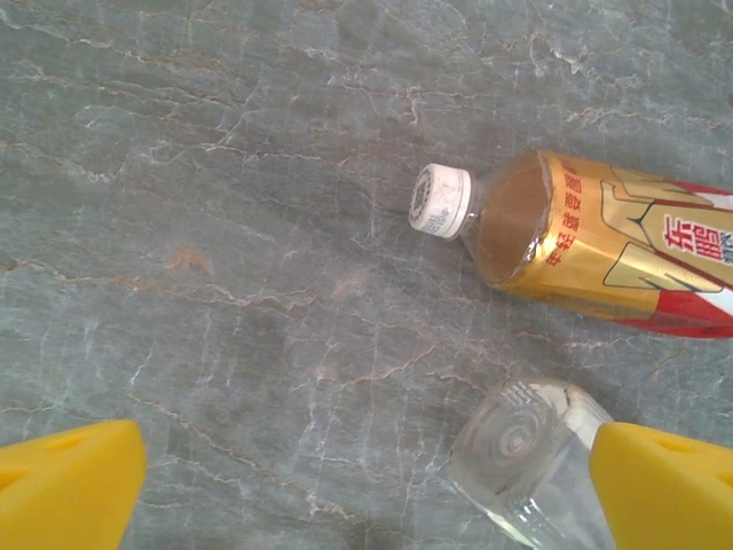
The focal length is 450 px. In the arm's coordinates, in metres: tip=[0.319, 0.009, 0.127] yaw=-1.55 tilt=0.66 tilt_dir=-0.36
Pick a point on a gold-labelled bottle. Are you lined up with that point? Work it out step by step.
Gold-labelled bottle: pixel (596, 235)
Spot straight below the gripper: (299, 391)
Error right in the image ~ 0.109 m
Error up in the image ~ 0.062 m
Image right, in the arm's axes = (cos(yaw), sin(yaw)) = (cos(-1.55), sin(-1.55)) = (0.021, -1.000)
Image up, in the arm's axes = (-sin(yaw), cos(yaw)) = (1.000, 0.021)
Move = error right * image right + error up * image up = 0.109 * (0.021, -1.000) + 0.062 * (1.000, 0.021) = (0.064, -0.108) m
Goal = tip + move = (0.319, 0.009) + (0.064, -0.108) = (0.383, -0.099) m
Distance to move = sqrt(0.064**2 + (-0.108)**2) = 0.126 m
Lined up (within 0.02 m)? 0.126 >= 0.02, so no
